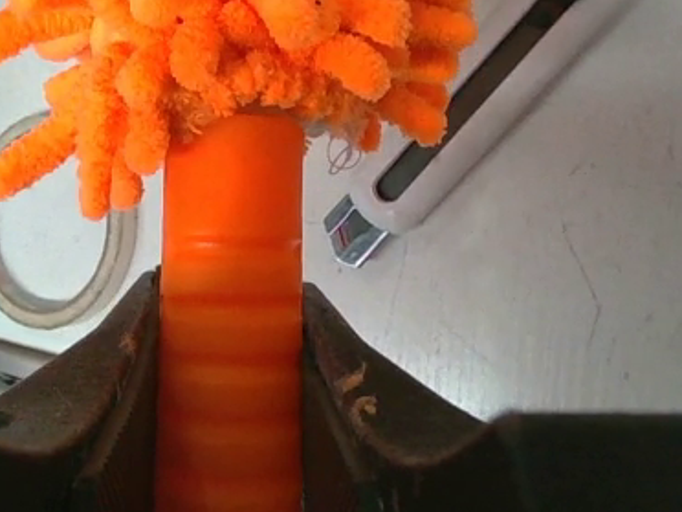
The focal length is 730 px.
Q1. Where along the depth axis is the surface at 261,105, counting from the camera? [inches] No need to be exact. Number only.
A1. 5

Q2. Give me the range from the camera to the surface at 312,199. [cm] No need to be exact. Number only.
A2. 26

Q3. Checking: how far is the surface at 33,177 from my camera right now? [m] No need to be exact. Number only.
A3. 0.11

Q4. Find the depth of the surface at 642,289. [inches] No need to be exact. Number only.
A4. 9

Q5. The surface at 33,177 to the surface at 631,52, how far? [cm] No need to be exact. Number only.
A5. 18

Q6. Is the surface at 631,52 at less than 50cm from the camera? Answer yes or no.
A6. Yes

